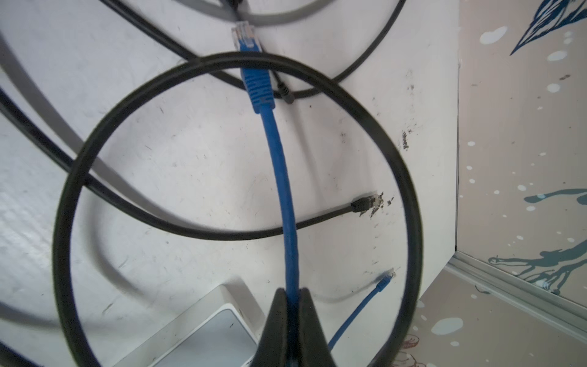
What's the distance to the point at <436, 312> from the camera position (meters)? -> ~0.460 m
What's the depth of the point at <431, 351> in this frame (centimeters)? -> ~41.0 cm
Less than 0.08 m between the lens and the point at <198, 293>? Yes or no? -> no
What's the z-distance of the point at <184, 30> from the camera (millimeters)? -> ~128 mm
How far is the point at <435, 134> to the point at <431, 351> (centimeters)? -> ~40.2 cm
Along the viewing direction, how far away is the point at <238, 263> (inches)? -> ~7.3 in
